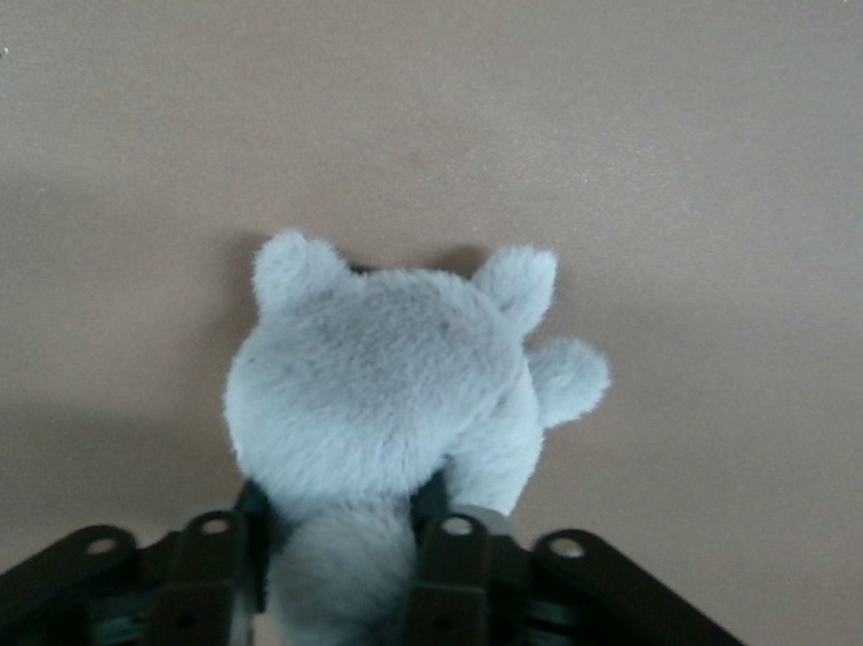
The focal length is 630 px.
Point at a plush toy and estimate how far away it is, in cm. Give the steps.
Position in the image: (376, 379)
Edges: (231, 434), (538, 455)
Apparent span = √((538 − 231)² + (455 − 434)²) = 308 px
Actual span ≈ 6.9 cm
Depth = focal length × actual span / apparent span = 630 × 6.9 / 308 = 14.1 cm
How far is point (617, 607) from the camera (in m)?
0.095
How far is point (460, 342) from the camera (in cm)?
14.0
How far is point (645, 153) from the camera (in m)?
0.204
